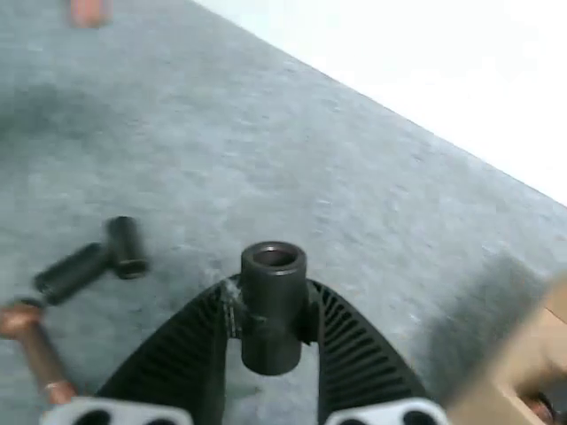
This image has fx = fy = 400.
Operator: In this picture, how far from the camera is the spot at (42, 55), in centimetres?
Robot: Around 35.2 cm.
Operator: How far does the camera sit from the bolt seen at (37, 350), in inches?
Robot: Roughly 7.0 in from the viewpoint.
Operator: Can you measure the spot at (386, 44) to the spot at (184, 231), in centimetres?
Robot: About 31.1 cm apart.
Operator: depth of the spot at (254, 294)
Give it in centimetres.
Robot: The depth is 10.7 cm.
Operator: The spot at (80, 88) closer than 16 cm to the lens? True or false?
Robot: False.
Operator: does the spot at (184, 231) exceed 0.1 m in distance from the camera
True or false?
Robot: True.
